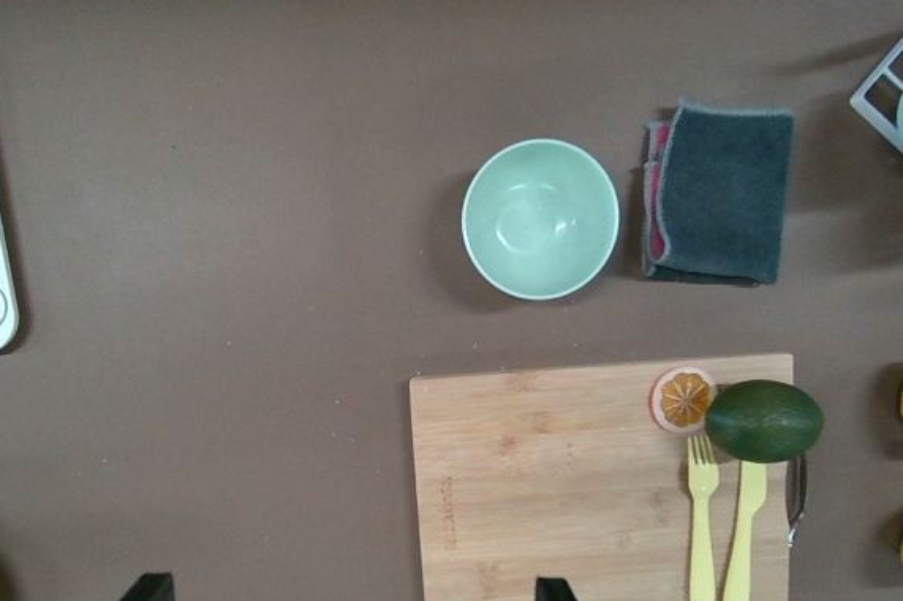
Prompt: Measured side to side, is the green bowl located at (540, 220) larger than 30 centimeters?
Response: no

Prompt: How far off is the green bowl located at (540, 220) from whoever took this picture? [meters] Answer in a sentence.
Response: The camera sees the green bowl located at (540, 220) at a depth of 0.504 meters.

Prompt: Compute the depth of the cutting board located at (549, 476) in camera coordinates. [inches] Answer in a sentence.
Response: From the lens, the cutting board located at (549, 476) is about 20.9 inches away.

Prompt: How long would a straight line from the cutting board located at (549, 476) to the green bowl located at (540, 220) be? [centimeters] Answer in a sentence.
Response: The 3D distance between the cutting board located at (549, 476) and the green bowl located at (540, 220) comes to 21.8 centimeters.

